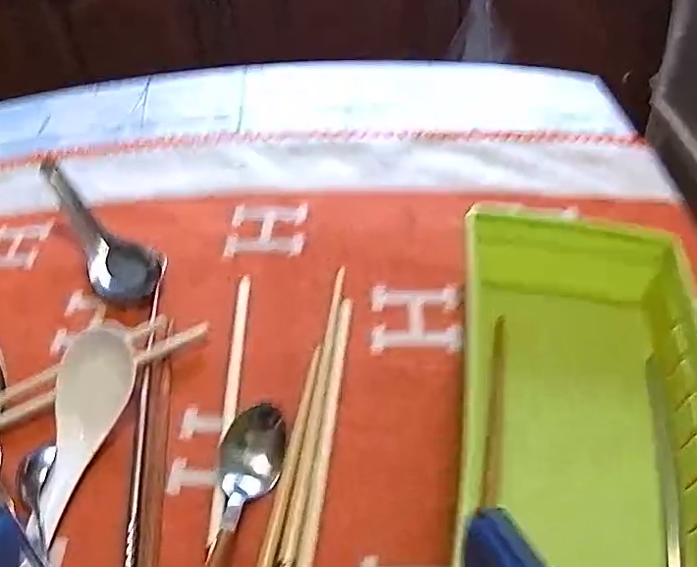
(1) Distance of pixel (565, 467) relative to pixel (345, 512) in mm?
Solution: Pixel (345, 512) and pixel (565, 467) sit about 101 mm from each other.
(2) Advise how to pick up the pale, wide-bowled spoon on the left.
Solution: Grip it by its handle, taking care not to drag the sticks lying around it.
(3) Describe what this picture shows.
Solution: Assorted spoons and chopsticks lie on a patterned cloth beside a rectangular container on a table.
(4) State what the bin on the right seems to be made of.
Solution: It seems to be made of plastic.
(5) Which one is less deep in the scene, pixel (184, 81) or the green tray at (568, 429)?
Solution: Out of pixel (184, 81) and the green tray at (568, 429), closest to the camera is the green tray at (568, 429).
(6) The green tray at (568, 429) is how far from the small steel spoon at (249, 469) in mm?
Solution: The distance of the small steel spoon at (249, 469) from the green tray at (568, 429) is about 147 mm.
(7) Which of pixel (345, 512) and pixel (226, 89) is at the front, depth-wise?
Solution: Depth-wise, of pixel (345, 512) and pixel (226, 89), the nearer is pixel (345, 512).
